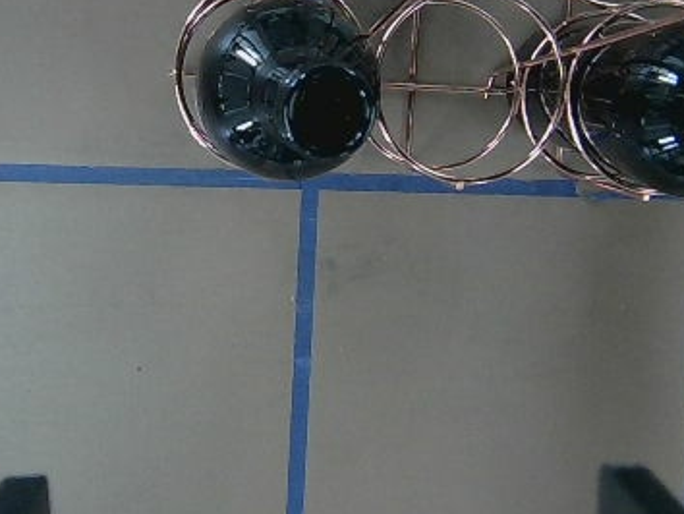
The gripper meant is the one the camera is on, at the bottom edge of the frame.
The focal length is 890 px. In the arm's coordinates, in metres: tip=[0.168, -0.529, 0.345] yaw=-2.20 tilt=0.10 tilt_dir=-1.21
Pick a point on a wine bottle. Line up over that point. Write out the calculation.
Wine bottle: at (288, 82)
Where the gripper would land: (242, 259)
Offset right in the image: about 0.004 m
Offset up in the image: about 0.080 m
Image right, in the arm's axes = (cos(yaw), sin(yaw)) = (cos(-2.20), sin(-2.20)) = (-0.589, -0.808)
Image up, in the arm's axes = (-sin(yaw), cos(yaw)) = (0.808, -0.589)
Move = offset right * image right + offset up * image up = 0.004 * (-0.589, -0.808) + 0.080 * (0.808, -0.589) = (0.062, -0.050) m
Target = tip + move = (0.168, -0.529) + (0.062, -0.050) = (0.230, -0.579) m
Length of the move = sqrt(0.062^2 + (-0.050)^2) = 0.080 m
Lined up before the move (within 0.02 m)? 0.080 >= 0.02, so no
